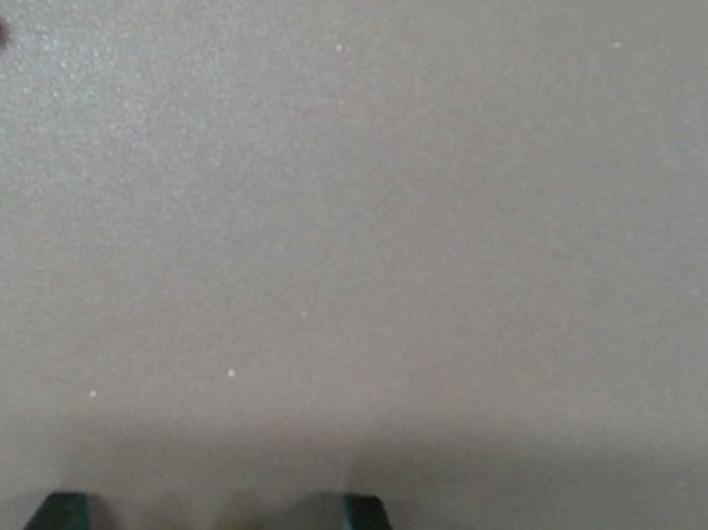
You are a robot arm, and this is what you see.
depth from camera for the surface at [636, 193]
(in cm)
Looks like 16.5 cm.
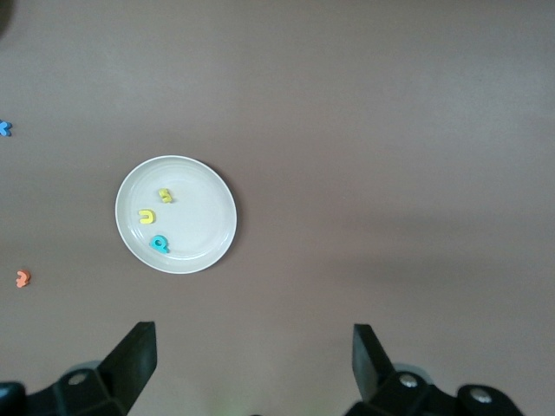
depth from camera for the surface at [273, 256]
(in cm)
Looks like 58.7 cm.
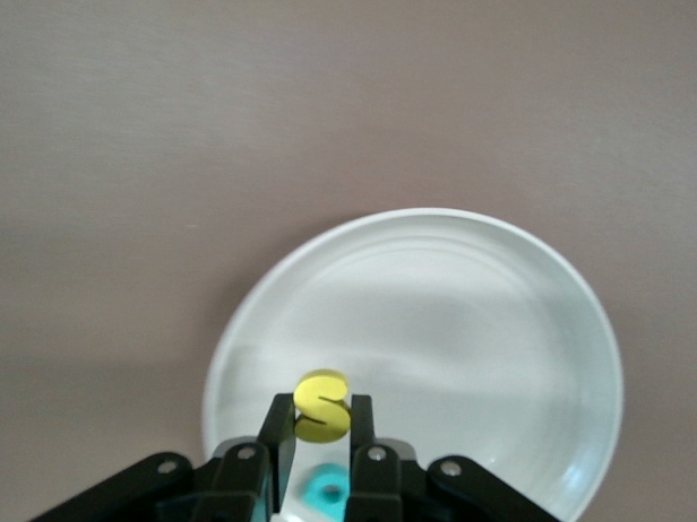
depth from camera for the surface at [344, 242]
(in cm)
Looks like 19.9 cm.
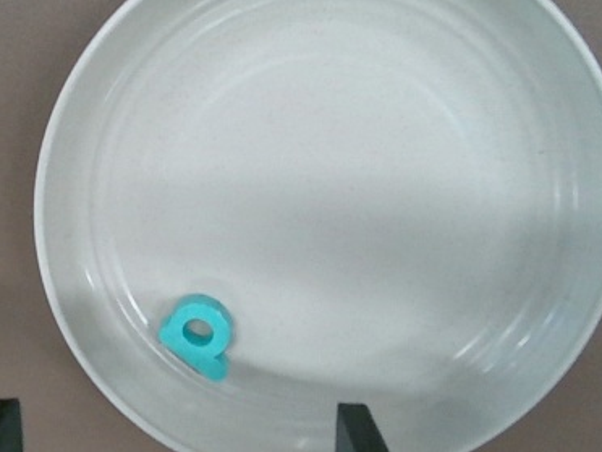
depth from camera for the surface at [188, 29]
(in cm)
Looks like 20.6 cm.
